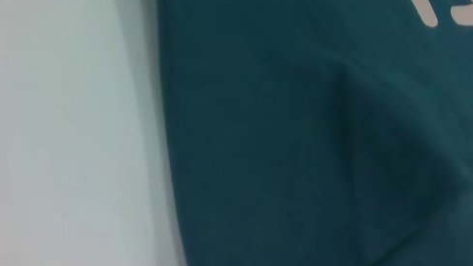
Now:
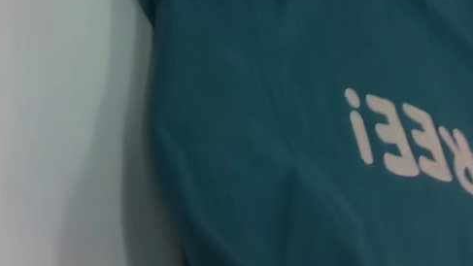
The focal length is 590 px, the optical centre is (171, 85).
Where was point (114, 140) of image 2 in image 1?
[143, 107]
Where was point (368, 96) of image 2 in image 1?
out of view
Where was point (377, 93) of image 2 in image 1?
out of view
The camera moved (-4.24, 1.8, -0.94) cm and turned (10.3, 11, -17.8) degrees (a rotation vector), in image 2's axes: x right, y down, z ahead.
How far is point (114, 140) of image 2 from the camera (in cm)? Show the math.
Same point in image 1: (143, 107)
Lens distortion: small
Without the rotation = (143, 107) rotated by (-10.3, -11, 17.8) degrees = (4, 188)
Parallax in x = 4 - 114 = -110 px
Pixels from centre = 4 - 171 = -167 px
Depth = (focal length × move right - pixels from centre × move ahead) / parallax = (590 × (-4.24) - (-167) × (-0.94)) / (-110) = (-2501.6 - 156.98) / (-110) = -2658.58 / (-110) = 24.2 cm
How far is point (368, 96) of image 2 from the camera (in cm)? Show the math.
Same point in image 1: out of view, so can't triangulate
Estimated depth ≈ 37.6 cm
